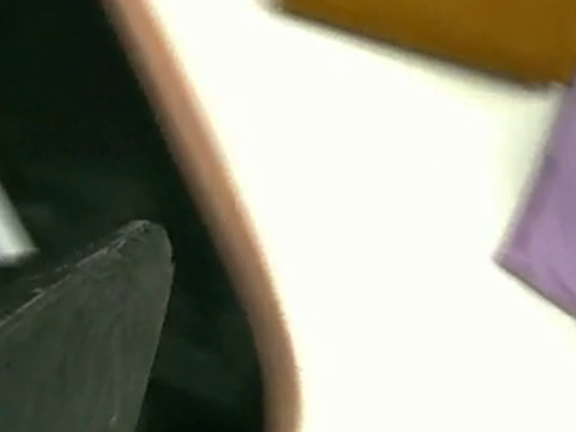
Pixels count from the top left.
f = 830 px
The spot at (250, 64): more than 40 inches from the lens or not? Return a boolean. false
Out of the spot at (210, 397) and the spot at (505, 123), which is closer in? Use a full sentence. Comparing how far the spot at (210, 397) and the spot at (505, 123) are from the camera, the nearer is the spot at (210, 397).
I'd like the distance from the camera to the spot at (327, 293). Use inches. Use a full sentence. Seen from the camera, the spot at (327, 293) lies at a depth of 17.5 inches.
